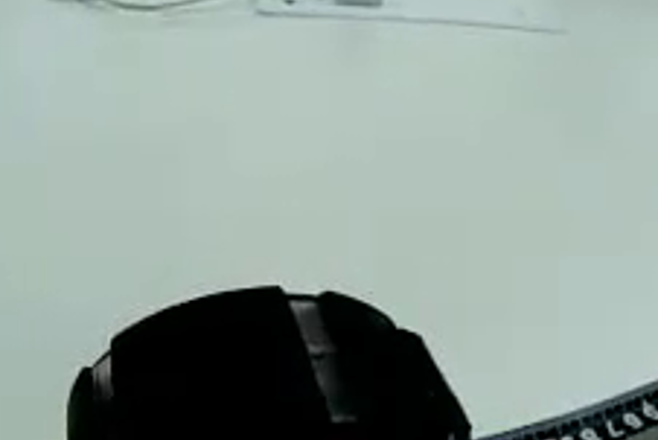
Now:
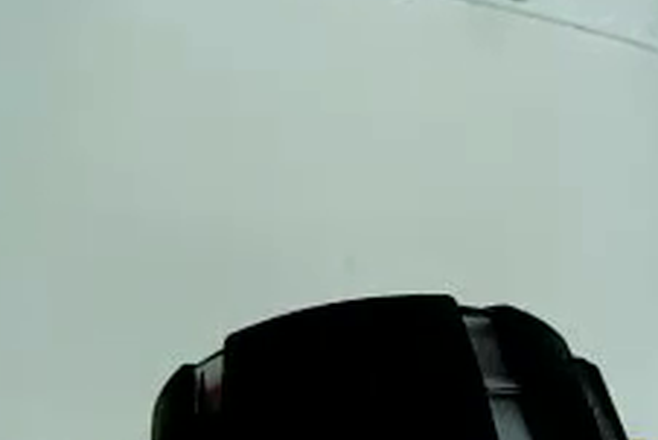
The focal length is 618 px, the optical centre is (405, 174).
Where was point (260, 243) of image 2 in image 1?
[148, 276]
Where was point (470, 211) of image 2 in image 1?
[337, 214]
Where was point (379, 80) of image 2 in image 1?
[243, 108]
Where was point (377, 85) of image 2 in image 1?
[241, 114]
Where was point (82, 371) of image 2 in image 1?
[12, 413]
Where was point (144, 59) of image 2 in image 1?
[26, 129]
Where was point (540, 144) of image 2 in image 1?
[402, 140]
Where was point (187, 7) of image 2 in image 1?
[61, 72]
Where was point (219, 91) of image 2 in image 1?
[97, 146]
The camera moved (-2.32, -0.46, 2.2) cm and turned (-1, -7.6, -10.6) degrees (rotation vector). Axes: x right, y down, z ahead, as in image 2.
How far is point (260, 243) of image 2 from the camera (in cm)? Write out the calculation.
In image 1: (148, 276)
Lens distortion: too large to triangulate
Depth ≈ 21.0 cm
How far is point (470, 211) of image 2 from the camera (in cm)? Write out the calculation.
In image 1: (337, 214)
Lens distortion: small
With the camera's turn undone = (337, 214) rotated by (1, 7.6, 10.6) degrees = (414, 197)
Shift in x = 414 - 470 = -56 px
Pixels from centre = 414 - 405 = 9 px
Depth = (focal length · move right - pixels from centre · move ahead) / shift = (618 · (-2.32) - 9 · 2.2) / (-56) = (-1433.76 - 19.8) / (-56) = -1453.56 / (-56) = 26.0 cm
